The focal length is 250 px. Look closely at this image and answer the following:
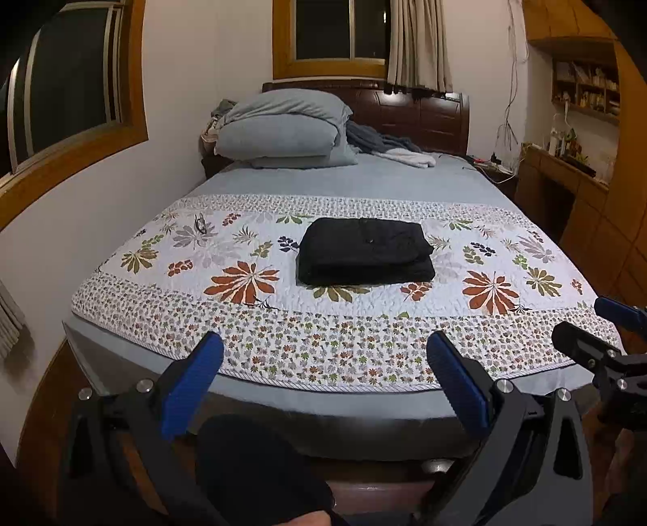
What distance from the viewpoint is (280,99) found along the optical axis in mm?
1166

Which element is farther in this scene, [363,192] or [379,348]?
[363,192]

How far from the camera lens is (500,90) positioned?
1.456 m

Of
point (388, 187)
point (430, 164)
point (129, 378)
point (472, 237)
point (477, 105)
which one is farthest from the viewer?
point (477, 105)

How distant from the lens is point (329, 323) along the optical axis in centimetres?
47.3

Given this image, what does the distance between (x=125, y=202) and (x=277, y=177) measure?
3.225 ft

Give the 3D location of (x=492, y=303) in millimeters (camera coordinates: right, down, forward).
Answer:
(398, 89, 487)

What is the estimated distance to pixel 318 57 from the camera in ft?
5.494

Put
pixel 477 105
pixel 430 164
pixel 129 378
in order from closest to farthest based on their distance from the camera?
pixel 129 378, pixel 430 164, pixel 477 105

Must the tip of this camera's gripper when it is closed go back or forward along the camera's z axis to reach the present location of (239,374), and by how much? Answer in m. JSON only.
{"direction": "forward", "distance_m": 0.252}

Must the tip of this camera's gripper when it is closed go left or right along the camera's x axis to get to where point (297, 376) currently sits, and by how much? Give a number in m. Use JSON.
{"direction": "left", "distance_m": 0.044}

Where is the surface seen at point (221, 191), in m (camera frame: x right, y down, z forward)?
(-0.494, -0.354, 1.080)

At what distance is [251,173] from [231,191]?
272 mm

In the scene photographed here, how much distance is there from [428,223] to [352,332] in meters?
0.559

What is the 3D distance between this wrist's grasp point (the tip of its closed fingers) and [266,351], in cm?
32.1

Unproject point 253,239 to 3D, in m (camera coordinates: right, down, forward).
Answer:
(-0.217, -0.079, 0.735)

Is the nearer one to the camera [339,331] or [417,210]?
[339,331]

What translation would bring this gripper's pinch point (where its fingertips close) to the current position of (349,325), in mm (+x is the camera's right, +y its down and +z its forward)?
(47, 81, 339)

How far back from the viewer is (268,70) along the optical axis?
1682 millimetres

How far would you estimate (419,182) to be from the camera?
1.169 metres

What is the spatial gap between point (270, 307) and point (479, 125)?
95.17 inches

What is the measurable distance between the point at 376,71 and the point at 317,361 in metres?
2.252

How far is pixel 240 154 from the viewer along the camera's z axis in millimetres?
1276

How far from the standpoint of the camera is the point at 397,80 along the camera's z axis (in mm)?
1536

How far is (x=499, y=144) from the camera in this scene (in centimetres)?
177.0

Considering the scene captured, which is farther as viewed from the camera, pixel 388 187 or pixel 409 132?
pixel 409 132

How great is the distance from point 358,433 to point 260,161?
1382 millimetres
